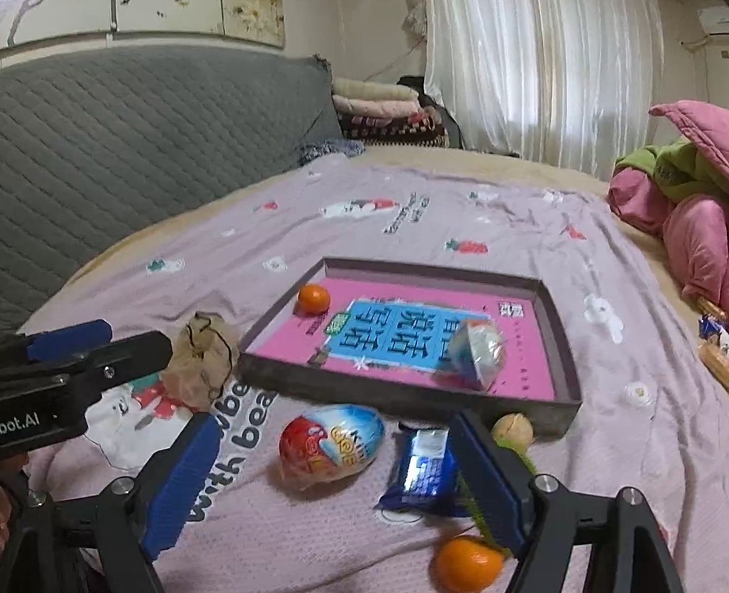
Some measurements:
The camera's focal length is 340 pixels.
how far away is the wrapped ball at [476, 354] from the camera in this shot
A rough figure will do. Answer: about 25 centimetres
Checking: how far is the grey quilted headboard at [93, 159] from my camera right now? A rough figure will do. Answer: about 54 centimetres
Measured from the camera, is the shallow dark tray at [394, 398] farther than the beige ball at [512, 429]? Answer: yes
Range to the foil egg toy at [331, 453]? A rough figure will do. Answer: about 19 centimetres
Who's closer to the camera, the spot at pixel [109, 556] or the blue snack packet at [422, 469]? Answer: the spot at pixel [109, 556]
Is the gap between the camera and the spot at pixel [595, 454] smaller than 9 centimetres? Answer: no
